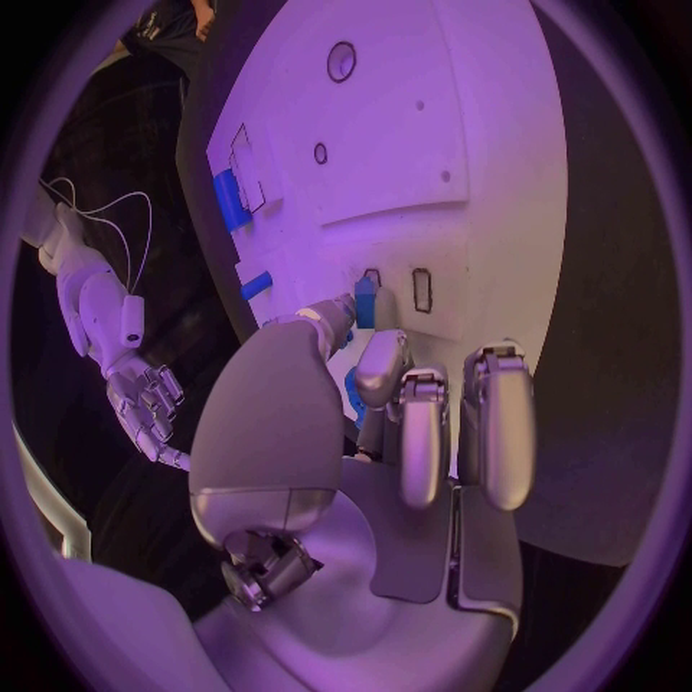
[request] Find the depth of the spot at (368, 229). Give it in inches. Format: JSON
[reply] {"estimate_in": 5.0}
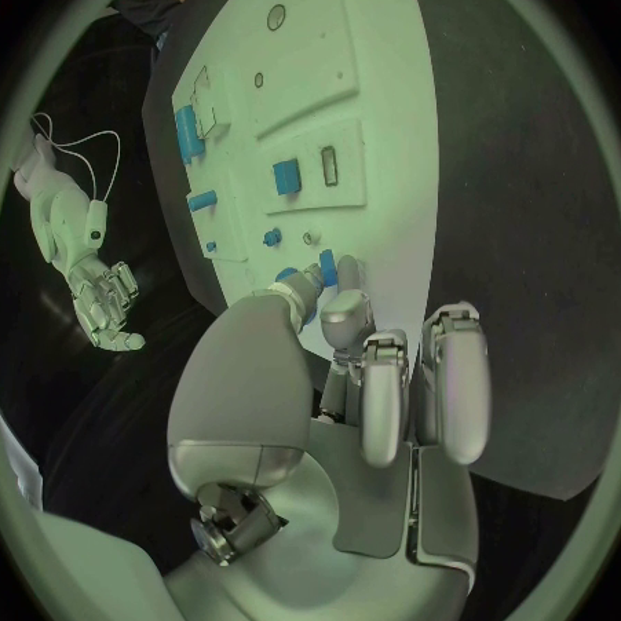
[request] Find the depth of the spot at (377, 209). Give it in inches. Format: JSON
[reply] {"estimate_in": 5.0}
